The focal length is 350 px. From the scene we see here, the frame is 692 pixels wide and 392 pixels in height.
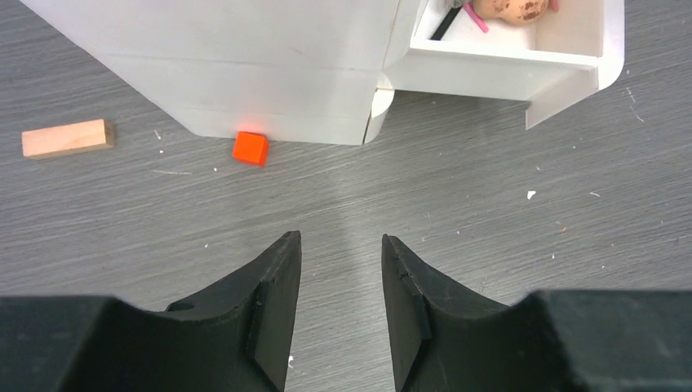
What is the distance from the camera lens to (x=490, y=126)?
35.1 centimetres

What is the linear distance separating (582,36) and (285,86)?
0.193 metres

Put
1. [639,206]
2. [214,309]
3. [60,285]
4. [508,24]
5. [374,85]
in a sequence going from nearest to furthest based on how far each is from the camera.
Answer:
[214,309] < [374,85] < [508,24] < [60,285] < [639,206]

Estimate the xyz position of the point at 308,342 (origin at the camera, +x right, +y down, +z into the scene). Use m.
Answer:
(-0.034, 0.132, 0.321)

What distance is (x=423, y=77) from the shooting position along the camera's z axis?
0.767ft

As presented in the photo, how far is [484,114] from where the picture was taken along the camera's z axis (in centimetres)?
35.2

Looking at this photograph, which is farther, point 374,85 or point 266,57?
point 374,85

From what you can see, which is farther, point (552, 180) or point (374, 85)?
point (552, 180)

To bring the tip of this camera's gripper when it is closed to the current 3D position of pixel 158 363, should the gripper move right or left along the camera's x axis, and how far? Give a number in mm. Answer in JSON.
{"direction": "left", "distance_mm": 21}

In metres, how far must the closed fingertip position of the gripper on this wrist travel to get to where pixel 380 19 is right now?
0.097

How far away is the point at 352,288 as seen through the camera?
0.328 m

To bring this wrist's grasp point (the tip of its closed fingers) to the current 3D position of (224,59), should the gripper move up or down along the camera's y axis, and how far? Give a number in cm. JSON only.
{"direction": "up", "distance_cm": 9.6}

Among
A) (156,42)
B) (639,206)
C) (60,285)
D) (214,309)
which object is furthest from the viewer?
(639,206)

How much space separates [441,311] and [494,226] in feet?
0.983

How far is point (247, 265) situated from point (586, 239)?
354 mm

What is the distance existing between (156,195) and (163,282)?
81mm

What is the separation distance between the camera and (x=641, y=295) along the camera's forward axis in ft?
0.112

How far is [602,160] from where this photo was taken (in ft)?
1.148

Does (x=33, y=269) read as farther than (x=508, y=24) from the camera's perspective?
Yes

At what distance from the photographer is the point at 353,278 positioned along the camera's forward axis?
329 mm

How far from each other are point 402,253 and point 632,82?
0.396m

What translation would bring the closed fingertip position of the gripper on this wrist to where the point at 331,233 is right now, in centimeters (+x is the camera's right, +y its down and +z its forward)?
(-1.1, 1.6, 18.4)

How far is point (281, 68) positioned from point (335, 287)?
20.3 centimetres

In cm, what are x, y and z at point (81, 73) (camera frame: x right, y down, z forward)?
(-26.2, -12.4, 34.5)

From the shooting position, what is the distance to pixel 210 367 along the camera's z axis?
0.182 ft

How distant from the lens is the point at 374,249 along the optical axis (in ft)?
1.093

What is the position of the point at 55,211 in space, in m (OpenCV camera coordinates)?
(-0.274, 0.013, 0.329)
